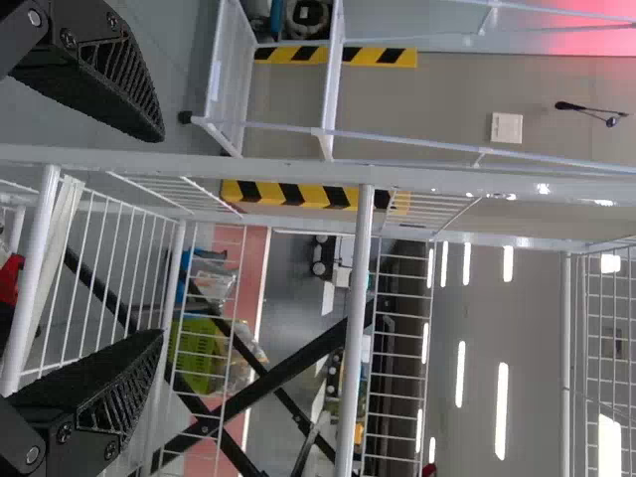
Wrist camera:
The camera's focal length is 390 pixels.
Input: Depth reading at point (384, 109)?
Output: Roughly 1.64 m.
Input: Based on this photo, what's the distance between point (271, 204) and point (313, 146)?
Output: Roughly 0.31 m.
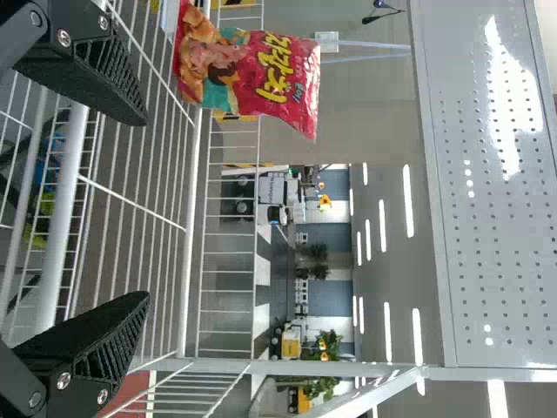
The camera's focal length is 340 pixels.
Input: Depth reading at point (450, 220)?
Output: Roughly 0.47 m.
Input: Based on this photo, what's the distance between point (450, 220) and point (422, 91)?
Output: Roughly 0.20 m.
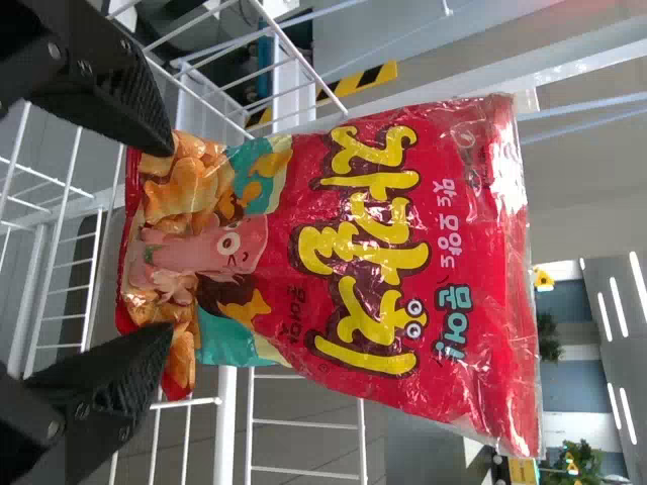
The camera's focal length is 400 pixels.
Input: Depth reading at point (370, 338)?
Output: Roughly 0.16 m.
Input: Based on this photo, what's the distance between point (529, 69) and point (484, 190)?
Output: Roughly 0.10 m.
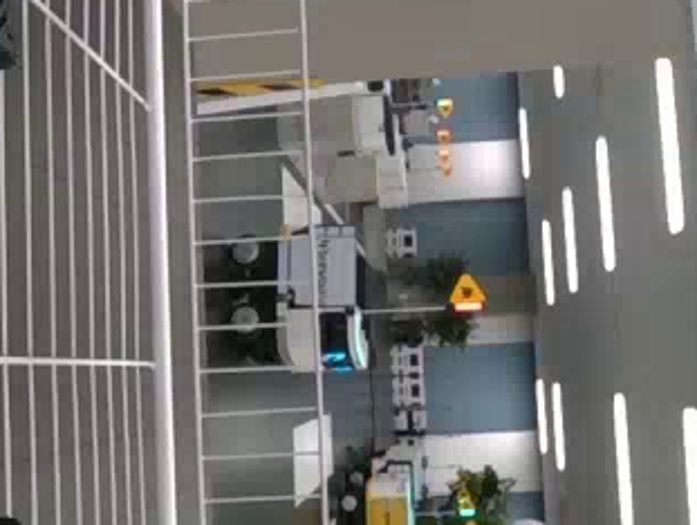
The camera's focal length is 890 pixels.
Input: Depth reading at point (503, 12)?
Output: Roughly 1.97 m.
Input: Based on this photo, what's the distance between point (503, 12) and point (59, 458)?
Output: Roughly 1.65 m.
